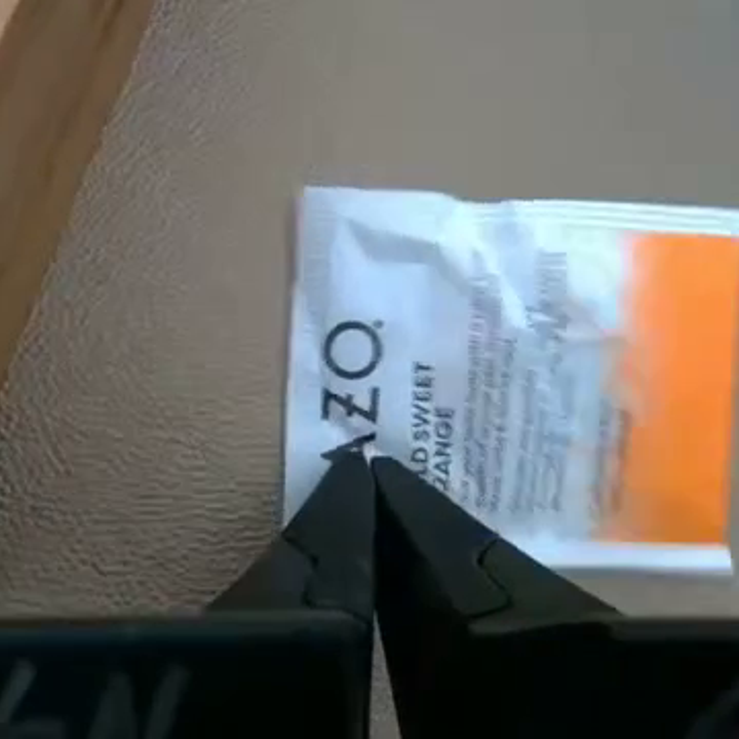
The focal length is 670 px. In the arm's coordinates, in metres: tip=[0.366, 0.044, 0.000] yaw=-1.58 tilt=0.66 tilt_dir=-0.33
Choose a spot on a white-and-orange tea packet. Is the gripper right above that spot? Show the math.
White-and-orange tea packet: pixel (516, 327)
Spot straight below the gripper: (357, 495)
Offset right in the picture: about 0.029 m
Offset up in the picture: about 0.031 m
Picture right, in the arm's axes = (cos(yaw), sin(yaw)) = (cos(-1.58), sin(-1.58)) = (-0.009, -1.000)
Picture up, in the arm's axes = (-sin(yaw), cos(yaw)) = (1.000, -0.009)
Move = offset right * picture right + offset up * picture up = 0.029 * (-0.009, -1.000) + 0.031 * (1.000, -0.009) = (0.031, -0.029) m
New position = tip + move = (0.366, 0.044) + (0.031, -0.029) = (0.397, 0.015) m
Length of the move = sqrt(0.031^2 + (-0.029)^2) = 0.042 m
Lined up (within 0.02 m)? 0.042 >= 0.02, so no
